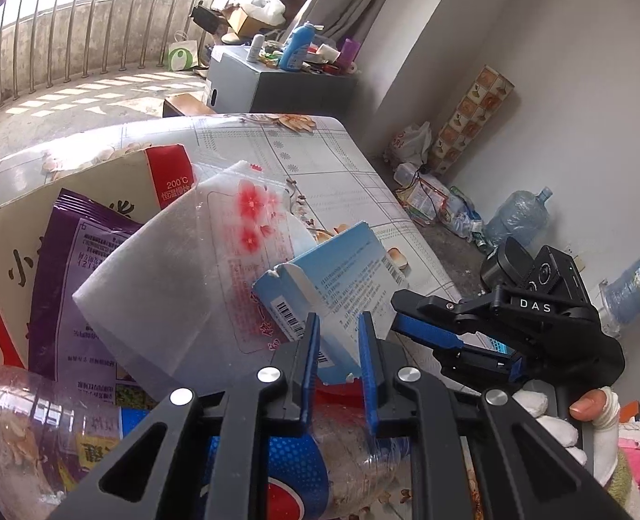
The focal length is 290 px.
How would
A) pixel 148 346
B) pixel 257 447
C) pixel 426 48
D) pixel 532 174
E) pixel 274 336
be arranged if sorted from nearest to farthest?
pixel 257 447 < pixel 148 346 < pixel 274 336 < pixel 426 48 < pixel 532 174

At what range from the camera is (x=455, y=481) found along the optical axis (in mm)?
39

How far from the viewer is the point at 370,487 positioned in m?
0.156

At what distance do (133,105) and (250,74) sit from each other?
861 mm

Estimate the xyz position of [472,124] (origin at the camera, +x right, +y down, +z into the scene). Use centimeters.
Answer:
(82.0, -73.9, 126.6)

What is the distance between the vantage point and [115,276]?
10.5 centimetres

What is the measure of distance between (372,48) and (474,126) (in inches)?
27.62

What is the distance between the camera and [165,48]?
4.736 feet

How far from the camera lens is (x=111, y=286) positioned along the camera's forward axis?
10.3 centimetres

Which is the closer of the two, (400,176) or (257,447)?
(257,447)

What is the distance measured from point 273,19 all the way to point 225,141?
129.2 cm

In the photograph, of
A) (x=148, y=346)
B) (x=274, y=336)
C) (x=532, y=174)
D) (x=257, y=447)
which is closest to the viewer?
(x=257, y=447)

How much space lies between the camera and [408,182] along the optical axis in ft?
4.578

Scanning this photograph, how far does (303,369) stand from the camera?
8.3cm

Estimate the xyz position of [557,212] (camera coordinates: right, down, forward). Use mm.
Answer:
(1342, -260, 1190)

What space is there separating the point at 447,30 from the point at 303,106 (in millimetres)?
829

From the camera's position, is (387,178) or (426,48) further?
(387,178)

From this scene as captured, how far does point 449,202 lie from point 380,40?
0.916 metres

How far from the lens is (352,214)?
13.15 inches

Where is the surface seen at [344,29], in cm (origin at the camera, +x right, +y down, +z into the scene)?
(9.9, -116.4, 109.0)

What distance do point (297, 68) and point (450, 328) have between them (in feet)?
3.384

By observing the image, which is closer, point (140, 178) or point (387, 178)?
point (140, 178)

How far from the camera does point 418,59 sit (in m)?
1.046
